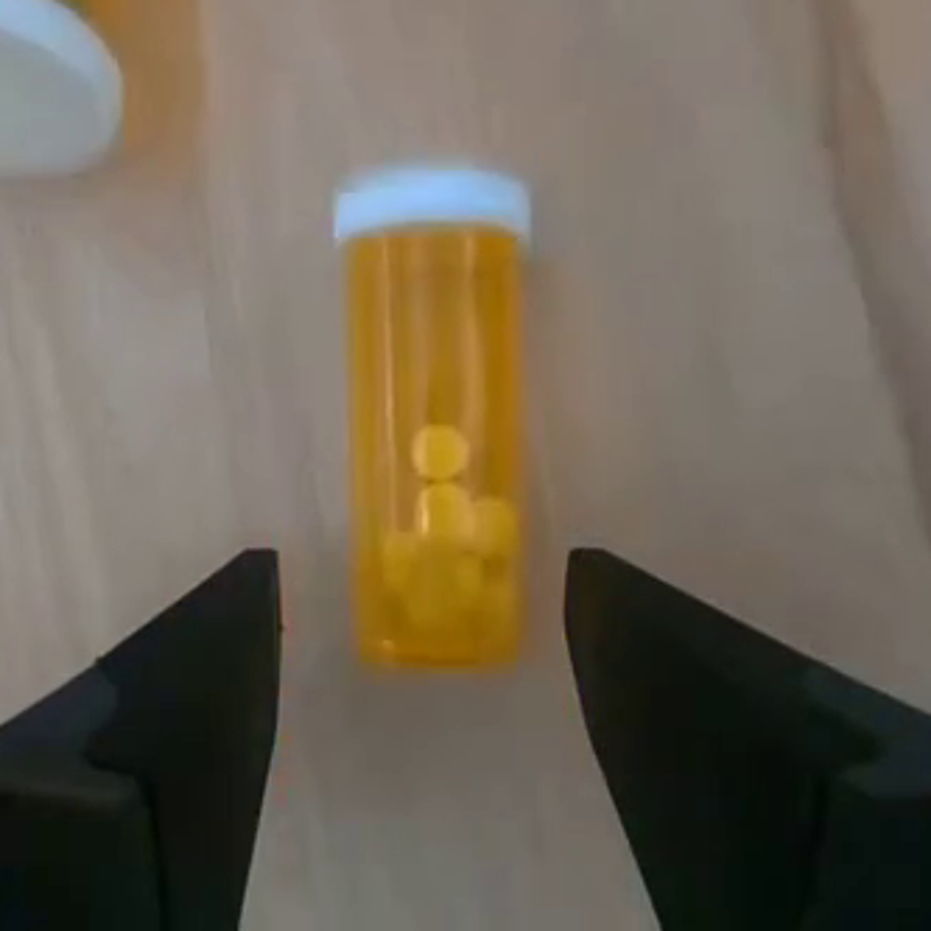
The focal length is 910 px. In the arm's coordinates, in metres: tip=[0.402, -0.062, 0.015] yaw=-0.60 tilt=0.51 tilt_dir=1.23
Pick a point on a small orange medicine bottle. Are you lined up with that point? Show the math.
Small orange medicine bottle: pixel (434, 429)
Where the gripper would land: (430, 593)
Gap right in the picture ≈ 0.001 m
Gap up in the picture ≈ 0.020 m
Picture right, in the arm's axes = (cos(yaw), sin(yaw)) = (cos(-0.60), sin(-0.60)) = (0.825, -0.565)
Picture up, in the arm's axes = (-sin(yaw), cos(yaw)) = (0.565, 0.825)
Move = gap right × picture right + gap up × picture up = 0.001 × (0.825, -0.565) + 0.020 × (0.565, 0.825) = (0.012, 0.016) m
New position = tip + move = (0.402, -0.062) + (0.012, 0.016) = (0.414, -0.046) m
Distance to move = √(0.012² + 0.016²) = 0.02000 m
Lined up (within 0.02 m)? 0.02000 ≥ 0.02, so no
